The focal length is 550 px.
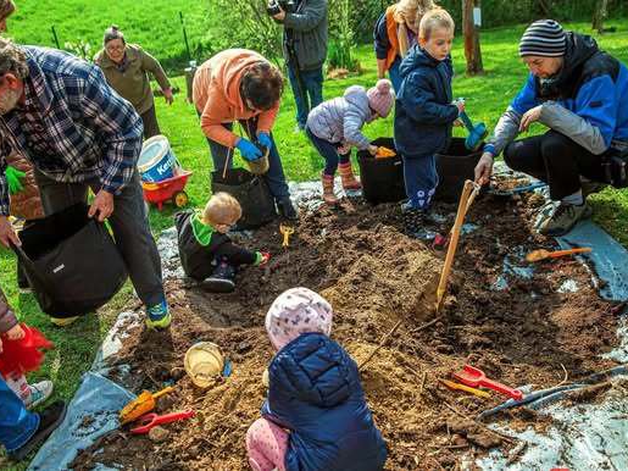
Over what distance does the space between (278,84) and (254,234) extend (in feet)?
4.53

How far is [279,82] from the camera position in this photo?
12.5 feet

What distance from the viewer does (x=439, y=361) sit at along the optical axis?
9.77 ft

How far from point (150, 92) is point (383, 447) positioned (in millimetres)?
5003

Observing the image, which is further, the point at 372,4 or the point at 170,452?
the point at 372,4

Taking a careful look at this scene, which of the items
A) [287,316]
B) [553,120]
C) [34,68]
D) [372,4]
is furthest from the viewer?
[372,4]

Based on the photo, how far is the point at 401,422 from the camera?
2595 mm

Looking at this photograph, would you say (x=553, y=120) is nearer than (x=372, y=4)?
Yes

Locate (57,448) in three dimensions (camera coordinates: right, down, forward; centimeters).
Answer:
(-127, 106, 267)

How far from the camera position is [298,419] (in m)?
2.03

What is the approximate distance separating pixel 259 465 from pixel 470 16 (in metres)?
8.37

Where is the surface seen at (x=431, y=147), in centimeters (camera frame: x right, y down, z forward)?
(87, -66, 411)

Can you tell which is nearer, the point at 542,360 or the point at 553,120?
the point at 542,360

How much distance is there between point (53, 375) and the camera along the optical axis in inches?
128

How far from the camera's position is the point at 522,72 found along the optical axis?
382 inches

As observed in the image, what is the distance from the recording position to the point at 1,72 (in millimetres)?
2303

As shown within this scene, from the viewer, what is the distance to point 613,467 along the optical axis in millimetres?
2291

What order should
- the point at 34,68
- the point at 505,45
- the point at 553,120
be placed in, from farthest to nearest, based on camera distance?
the point at 505,45
the point at 553,120
the point at 34,68

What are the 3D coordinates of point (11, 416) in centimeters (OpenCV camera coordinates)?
(-144, 86, 255)

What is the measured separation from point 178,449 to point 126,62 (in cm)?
444

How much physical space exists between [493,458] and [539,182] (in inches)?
110

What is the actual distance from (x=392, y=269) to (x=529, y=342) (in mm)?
987

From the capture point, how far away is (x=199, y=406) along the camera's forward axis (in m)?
2.84
